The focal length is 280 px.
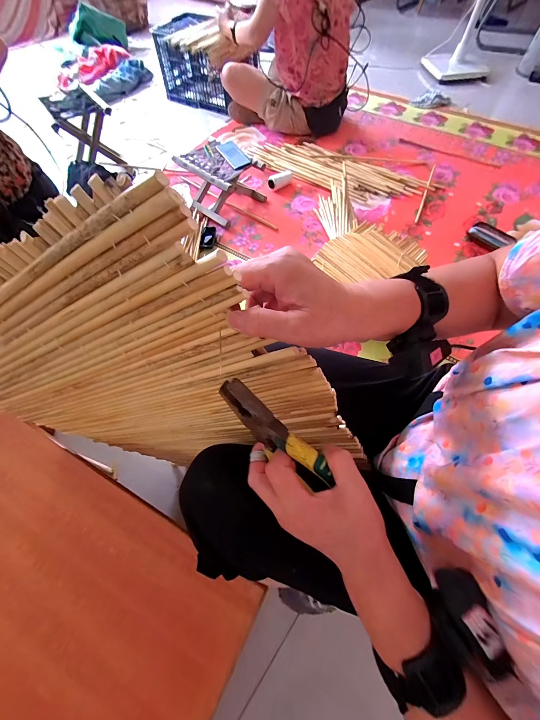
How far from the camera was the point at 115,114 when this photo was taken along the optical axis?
152.1cm

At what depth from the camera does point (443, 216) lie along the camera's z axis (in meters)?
1.12

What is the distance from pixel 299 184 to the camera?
4.017ft

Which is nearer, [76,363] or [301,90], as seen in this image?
[76,363]

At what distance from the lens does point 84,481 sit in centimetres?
48.2

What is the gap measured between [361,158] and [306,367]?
4.612 feet

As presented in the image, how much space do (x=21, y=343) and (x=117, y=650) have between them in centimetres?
44.4

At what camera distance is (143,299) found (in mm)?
216

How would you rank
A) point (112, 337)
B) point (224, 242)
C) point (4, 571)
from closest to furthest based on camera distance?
point (112, 337)
point (4, 571)
point (224, 242)

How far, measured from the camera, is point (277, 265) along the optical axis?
0.663ft

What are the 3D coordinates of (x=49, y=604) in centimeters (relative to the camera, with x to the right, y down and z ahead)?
(-32.5, 36.1, 41.0)

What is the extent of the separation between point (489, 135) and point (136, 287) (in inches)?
76.67

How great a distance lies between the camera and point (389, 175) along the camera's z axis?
1.21 meters

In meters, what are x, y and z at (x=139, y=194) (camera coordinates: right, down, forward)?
(-0.074, -0.094, 0.159)

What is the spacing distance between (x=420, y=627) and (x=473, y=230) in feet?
3.99

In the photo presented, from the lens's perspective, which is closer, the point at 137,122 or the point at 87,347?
the point at 87,347

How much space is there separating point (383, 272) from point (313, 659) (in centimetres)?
109.4

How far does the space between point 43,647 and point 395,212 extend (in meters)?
1.50

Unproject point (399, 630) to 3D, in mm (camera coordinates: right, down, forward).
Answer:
(99, 207, 212)

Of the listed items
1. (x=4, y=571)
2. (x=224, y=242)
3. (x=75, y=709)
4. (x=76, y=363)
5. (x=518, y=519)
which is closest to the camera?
(x=518, y=519)

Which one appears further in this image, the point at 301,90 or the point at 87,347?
the point at 301,90

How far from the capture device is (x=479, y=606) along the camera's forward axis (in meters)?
0.22

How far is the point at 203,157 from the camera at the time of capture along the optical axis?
101.9cm
